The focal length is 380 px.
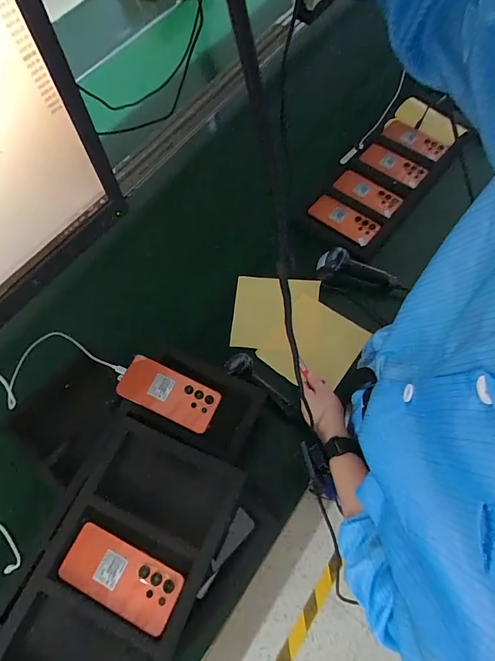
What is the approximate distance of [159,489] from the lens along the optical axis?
1.908ft

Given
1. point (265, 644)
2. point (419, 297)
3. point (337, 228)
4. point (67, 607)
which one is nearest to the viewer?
point (419, 297)

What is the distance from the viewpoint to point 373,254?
84.5 cm

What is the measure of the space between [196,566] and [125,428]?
23.1cm

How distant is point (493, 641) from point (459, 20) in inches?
16.91

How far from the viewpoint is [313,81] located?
745mm

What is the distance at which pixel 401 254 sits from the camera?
2.699 ft

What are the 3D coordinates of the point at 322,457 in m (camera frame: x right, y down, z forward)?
(0.108, 0.182, 0.544)

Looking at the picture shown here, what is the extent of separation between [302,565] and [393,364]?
109.0 centimetres

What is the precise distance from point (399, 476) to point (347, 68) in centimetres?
76.9

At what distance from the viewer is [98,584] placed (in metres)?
0.536

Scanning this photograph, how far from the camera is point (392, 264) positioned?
82.1 centimetres

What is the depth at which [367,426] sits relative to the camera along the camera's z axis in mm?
428

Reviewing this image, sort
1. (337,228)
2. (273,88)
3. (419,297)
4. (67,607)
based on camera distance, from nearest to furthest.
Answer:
(419,297), (67,607), (273,88), (337,228)

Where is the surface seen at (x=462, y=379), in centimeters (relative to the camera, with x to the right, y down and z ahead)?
(16.7, 3.8, 29.6)

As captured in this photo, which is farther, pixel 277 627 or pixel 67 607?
pixel 277 627

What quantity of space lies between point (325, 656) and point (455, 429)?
4.212 feet

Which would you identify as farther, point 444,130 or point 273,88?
point 444,130

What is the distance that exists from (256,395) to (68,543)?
36.0 cm

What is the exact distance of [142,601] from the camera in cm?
52.2

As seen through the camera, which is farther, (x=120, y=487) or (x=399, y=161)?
(x=399, y=161)

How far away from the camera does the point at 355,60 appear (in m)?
0.736

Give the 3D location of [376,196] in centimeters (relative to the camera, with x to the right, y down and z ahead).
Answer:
(30.6, -31.7, 90.1)
